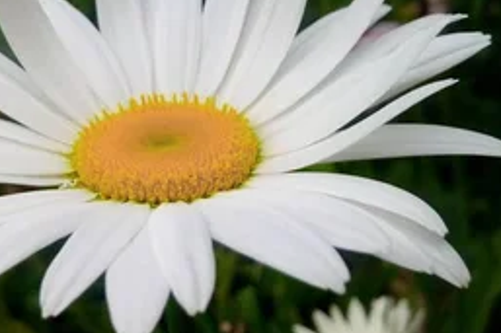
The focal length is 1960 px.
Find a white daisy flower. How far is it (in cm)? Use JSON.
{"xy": [166, 133], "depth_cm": 22.2}
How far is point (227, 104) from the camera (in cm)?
23.4
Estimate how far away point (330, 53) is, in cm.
22.4
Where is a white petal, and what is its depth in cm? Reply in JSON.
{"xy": [271, 16], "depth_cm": 23.3}
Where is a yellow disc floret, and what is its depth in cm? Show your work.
Position in the image: (166, 150)
Endpoints: (71, 158), (258, 143)
Span in pixels = √((258 − 71)² + (158 − 143)²) = 188 px
Actual span ≈ 2.1 cm
Distance from the camera = focal length × actual span ÷ span in pixels = 1960 × 2.1 ÷ 188 = 21.9 cm
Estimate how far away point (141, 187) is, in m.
0.214
